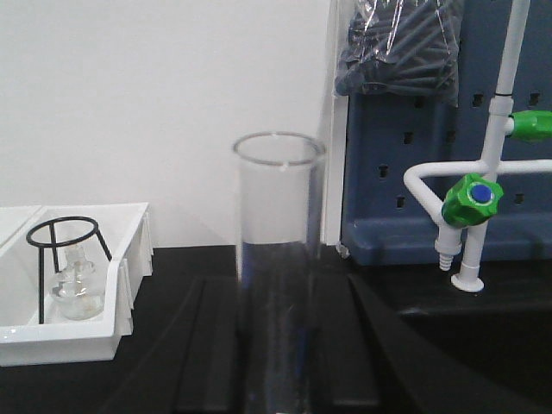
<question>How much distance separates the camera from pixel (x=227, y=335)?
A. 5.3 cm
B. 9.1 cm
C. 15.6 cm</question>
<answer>B</answer>
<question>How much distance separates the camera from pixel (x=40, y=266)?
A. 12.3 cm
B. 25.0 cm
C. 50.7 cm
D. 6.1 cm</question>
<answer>C</answer>
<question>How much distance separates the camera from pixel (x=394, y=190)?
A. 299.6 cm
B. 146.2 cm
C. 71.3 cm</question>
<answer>C</answer>
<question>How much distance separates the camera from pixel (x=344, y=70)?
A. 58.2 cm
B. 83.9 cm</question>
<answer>A</answer>
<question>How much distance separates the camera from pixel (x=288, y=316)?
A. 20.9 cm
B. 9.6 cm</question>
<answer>B</answer>
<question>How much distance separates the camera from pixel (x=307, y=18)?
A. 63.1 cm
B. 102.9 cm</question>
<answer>A</answer>
